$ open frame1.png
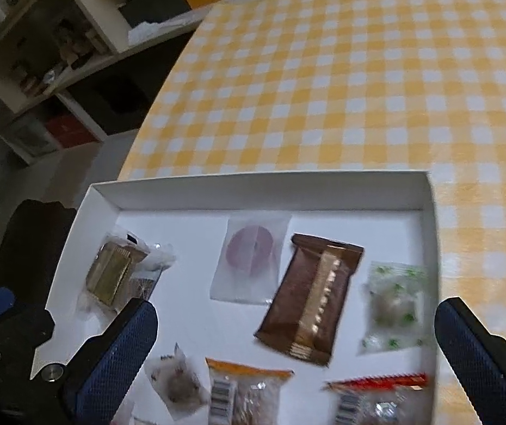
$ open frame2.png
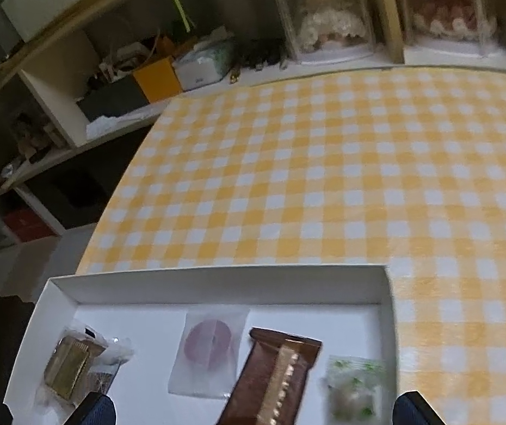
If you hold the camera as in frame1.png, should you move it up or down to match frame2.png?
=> up
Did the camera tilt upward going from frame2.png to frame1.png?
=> no
